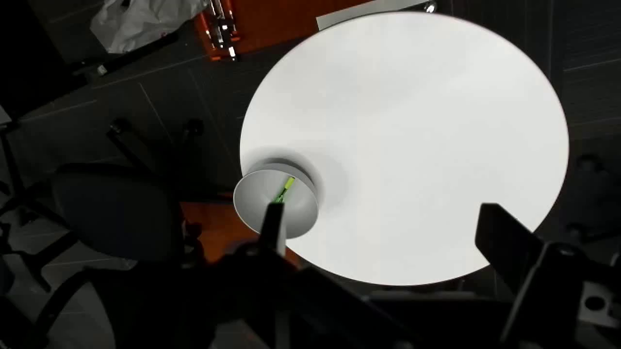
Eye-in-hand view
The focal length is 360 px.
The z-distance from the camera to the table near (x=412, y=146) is 64.8 centimeters.
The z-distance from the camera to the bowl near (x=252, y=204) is 73.7 centimeters.
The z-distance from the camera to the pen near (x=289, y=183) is 72.4 centimeters.
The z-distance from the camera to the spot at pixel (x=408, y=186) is 69.6 centimeters.
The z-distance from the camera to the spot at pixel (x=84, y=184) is 121.8 centimeters.
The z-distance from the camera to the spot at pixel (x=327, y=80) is 60.4 centimeters.
